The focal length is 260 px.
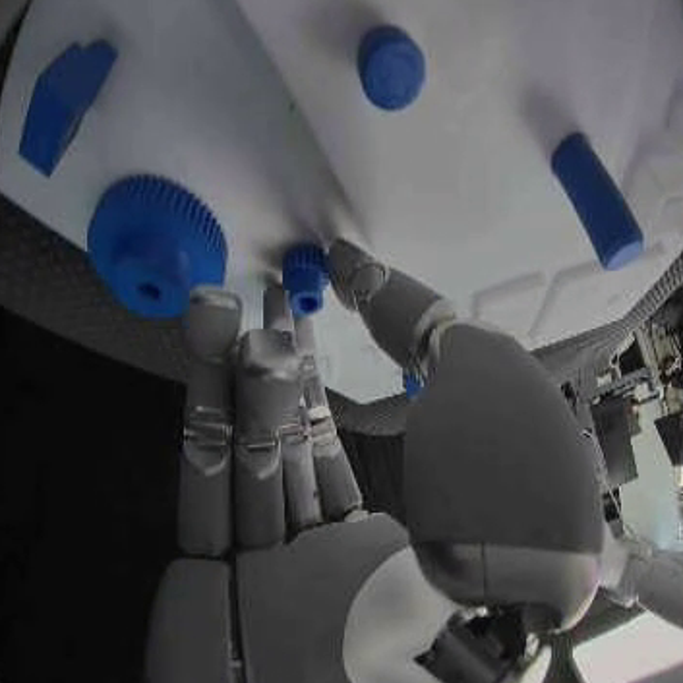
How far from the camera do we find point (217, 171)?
0.260 feet

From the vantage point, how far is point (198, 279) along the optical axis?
0.327ft

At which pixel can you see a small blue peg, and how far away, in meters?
(306,271), 0.108 meters

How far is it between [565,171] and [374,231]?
75 mm

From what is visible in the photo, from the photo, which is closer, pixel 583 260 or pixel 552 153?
pixel 552 153

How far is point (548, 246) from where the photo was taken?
118 millimetres

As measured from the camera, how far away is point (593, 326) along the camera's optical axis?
0.735 feet

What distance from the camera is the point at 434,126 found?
0.212 feet

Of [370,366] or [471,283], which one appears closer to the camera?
[471,283]

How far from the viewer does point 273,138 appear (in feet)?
0.243

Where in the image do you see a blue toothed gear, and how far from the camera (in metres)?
[155,246], 0.079 metres

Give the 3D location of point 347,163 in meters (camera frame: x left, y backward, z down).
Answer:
(-0.001, -0.075, -0.045)

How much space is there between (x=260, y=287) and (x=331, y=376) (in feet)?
0.438

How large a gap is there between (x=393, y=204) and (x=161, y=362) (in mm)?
207

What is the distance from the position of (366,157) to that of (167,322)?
14.6 centimetres

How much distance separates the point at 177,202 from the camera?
0.077 m

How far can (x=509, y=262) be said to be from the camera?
0.432ft

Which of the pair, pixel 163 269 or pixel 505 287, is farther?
pixel 505 287

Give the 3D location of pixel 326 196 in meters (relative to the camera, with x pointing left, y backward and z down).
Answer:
(0.006, -0.095, -0.045)
